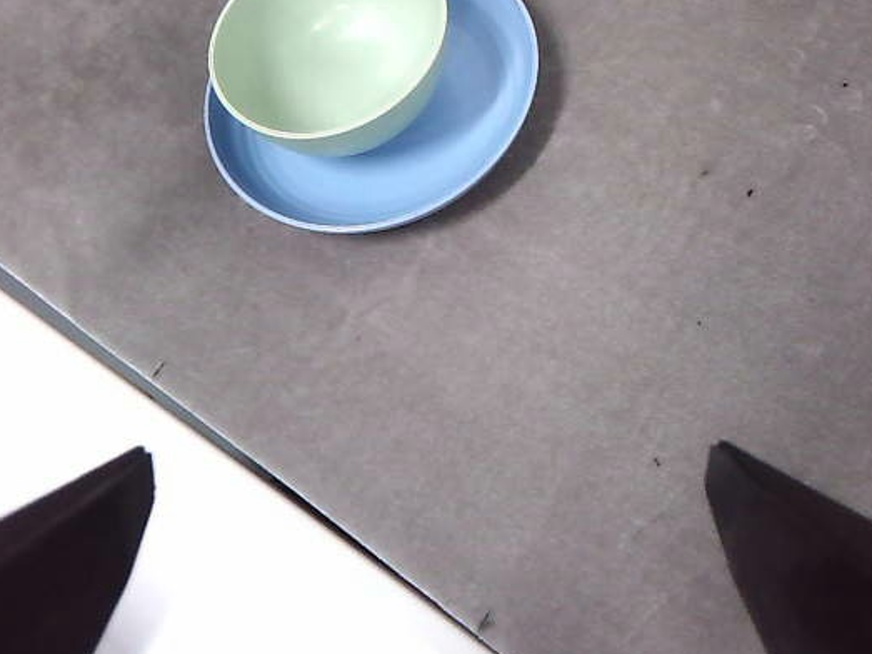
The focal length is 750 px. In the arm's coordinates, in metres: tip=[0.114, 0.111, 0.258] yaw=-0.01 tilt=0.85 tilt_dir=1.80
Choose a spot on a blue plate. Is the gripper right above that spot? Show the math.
Blue plate: pixel (389, 186)
Where the gripper would land: (567, 583)
Gap right in the image ≈ -0.084 m
Gap up in the image ≈ 0.209 m
Image right, in the arm's axes = (cos(yaw), sin(yaw)) = (cos(-0.01), sin(-0.01)) = (1.000, -0.010)
Image up, in the arm's axes = (-sin(yaw), cos(yaw)) = (0.010, 1.000)
Move = gap right × image right + gap up × image up = -0.084 × (1.000, -0.010) + 0.209 × (0.010, 1.000) = (-0.082, 0.210) m
New position = tip + move = (0.114, 0.111) + (-0.082, 0.210) = (0.032, 0.321) m
Distance to move = √((-0.082)² + 0.210²) = 0.225 m
Lined up (within 0.02 m)? 0.225 ≥ 0.02, so no
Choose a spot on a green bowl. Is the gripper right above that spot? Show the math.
Green bowl: pixel (325, 44)
Where the gripper would land: (567, 583)
Gap right in the image ≈ -0.125 m
Gap up in the image ≈ 0.313 m
Image right, in the arm's axes = (cos(yaw), sin(yaw)) = (cos(-0.01), sin(-0.01)) = (1.000, -0.010)
Image up, in the arm's axes = (-sin(yaw), cos(yaw)) = (0.010, 1.000)
Move = gap right × image right + gap up × image up = -0.125 × (1.000, -0.010) + 0.313 × (0.010, 1.000) = (-0.122, 0.314) m
New position = tip + move = (0.114, 0.111) + (-0.122, 0.314) = (-0.008, 0.425) m
Distance to move = √((-0.122)² + 0.314²) = 0.337 m
Lined up (within 0.02 m)? 0.337 ≥ 0.02, so no
